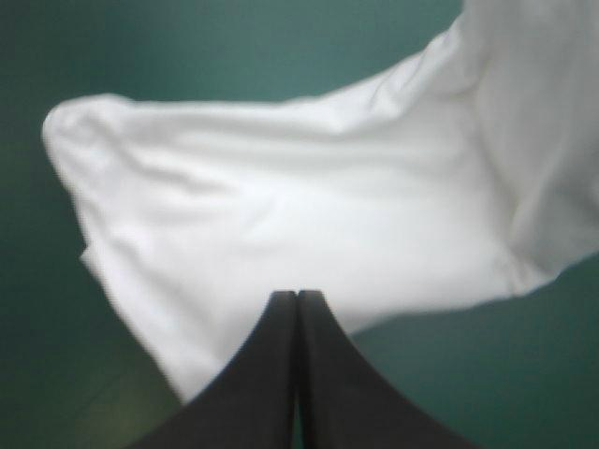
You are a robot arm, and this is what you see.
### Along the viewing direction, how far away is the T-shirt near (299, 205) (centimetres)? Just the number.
28.0

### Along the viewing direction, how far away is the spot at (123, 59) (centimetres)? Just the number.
31.0

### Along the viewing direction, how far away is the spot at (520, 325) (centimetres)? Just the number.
28.7

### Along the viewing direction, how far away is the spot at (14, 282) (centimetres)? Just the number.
29.6

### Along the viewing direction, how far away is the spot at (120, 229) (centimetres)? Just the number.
28.1

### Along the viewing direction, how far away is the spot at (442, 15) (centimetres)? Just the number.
30.8

